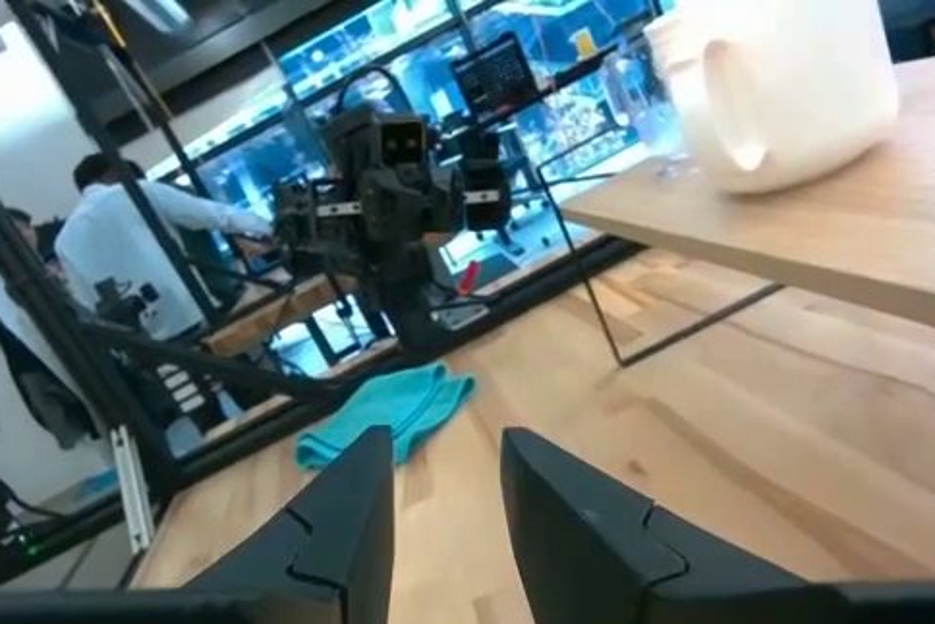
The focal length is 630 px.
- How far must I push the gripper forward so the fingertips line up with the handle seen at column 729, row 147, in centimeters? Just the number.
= 17.4
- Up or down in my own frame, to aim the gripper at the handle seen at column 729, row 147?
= up
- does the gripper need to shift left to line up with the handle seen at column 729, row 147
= No
